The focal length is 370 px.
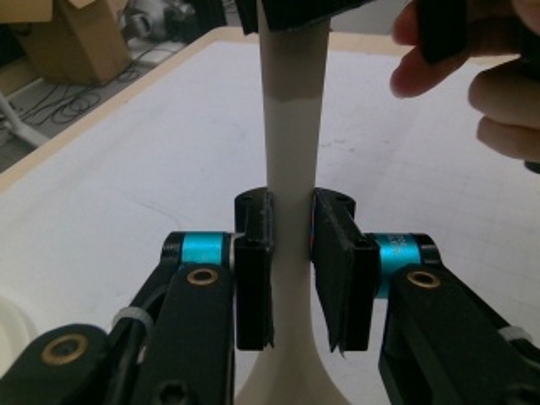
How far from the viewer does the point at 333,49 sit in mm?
497

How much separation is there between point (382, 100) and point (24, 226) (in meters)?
0.372

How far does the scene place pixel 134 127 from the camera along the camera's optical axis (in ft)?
1.385

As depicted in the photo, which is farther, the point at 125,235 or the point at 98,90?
the point at 98,90

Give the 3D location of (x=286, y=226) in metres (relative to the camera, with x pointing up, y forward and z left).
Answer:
(-0.006, 0.097, -0.004)

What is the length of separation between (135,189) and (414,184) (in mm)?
246

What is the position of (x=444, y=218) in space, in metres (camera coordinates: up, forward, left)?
(-0.012, 0.269, -0.126)

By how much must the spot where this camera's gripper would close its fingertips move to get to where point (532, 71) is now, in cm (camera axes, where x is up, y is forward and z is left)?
(5.6, 2.5, -9.2)

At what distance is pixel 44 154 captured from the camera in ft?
1.381

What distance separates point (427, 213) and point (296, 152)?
218 mm

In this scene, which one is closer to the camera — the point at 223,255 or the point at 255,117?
the point at 223,255

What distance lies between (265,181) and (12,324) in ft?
0.710

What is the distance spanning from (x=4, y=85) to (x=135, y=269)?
245.4 centimetres

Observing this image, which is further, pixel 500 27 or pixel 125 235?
pixel 125 235

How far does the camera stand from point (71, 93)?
205.0 cm

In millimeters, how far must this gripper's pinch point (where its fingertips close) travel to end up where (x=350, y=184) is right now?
203

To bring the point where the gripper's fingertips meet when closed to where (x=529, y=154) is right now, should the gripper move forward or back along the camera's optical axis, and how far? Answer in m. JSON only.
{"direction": "forward", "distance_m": 0.035}

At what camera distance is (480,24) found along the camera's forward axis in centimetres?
14.4

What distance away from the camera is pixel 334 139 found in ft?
1.160

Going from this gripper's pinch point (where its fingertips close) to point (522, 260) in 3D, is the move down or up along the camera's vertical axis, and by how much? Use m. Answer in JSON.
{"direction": "down", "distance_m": 0.030}

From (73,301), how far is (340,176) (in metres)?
0.230

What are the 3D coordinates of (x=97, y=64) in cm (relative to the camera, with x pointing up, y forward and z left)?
(76.5, 199.3, 96.3)

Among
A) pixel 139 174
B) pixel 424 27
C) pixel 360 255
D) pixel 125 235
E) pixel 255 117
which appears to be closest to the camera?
pixel 360 255

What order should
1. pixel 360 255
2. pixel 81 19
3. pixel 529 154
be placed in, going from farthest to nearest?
pixel 81 19, pixel 529 154, pixel 360 255

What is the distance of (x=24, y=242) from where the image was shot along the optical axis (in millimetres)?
311

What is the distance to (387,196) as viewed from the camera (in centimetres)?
29.2

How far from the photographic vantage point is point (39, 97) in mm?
2080
